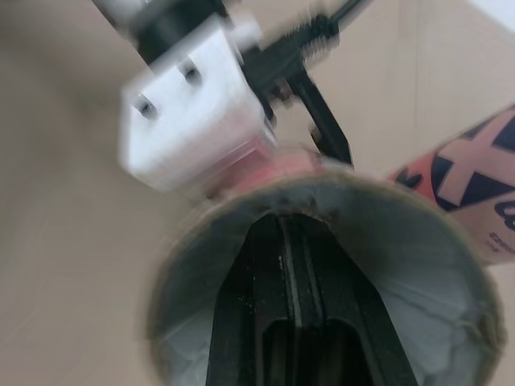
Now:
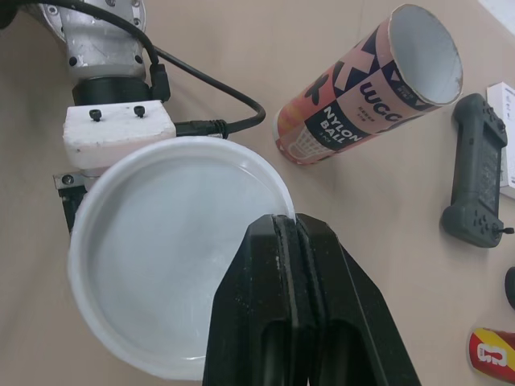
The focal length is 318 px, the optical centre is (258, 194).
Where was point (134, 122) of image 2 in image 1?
moved
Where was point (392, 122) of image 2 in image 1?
out of view
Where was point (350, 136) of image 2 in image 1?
hidden
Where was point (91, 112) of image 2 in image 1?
moved
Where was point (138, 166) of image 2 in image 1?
moved
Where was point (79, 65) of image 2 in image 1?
moved
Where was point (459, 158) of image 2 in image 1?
out of view
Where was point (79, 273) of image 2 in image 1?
moved
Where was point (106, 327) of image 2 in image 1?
moved
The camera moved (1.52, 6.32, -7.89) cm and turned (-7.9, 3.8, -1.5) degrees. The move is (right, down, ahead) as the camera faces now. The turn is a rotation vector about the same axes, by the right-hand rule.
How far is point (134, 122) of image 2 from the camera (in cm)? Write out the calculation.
In image 1: it moved, so can't triangulate
Depth by eye: about 16.1 cm
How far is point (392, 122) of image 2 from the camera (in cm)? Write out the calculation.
In image 1: out of view, so can't triangulate
Depth by eye: about 22.1 cm
